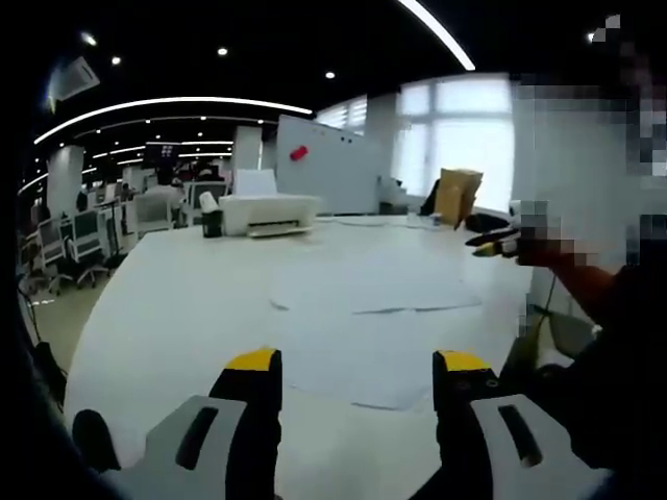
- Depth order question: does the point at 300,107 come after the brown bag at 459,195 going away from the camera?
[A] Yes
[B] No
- A
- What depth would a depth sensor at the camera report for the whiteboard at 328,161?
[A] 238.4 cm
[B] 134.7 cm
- B
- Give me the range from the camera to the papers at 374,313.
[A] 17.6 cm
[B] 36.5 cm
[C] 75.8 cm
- B
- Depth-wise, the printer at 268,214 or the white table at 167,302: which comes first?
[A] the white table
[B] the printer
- A
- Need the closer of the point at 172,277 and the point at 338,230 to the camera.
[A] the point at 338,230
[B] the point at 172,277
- B
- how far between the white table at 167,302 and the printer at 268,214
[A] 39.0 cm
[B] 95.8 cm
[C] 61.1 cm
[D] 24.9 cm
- C
